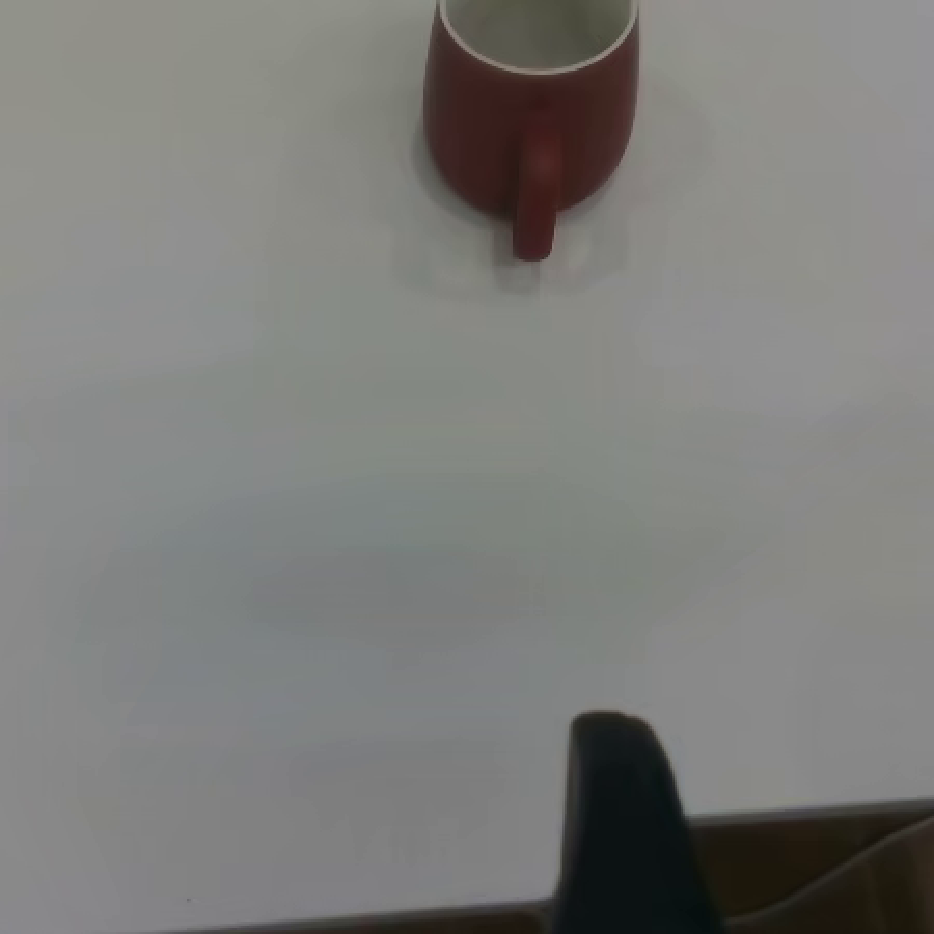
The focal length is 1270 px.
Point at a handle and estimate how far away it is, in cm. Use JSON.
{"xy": [540, 144], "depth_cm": 51.0}
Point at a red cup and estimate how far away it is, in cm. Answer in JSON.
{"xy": [532, 88], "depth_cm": 49.5}
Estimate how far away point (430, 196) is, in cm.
57.8
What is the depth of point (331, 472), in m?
0.521
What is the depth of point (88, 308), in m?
0.557
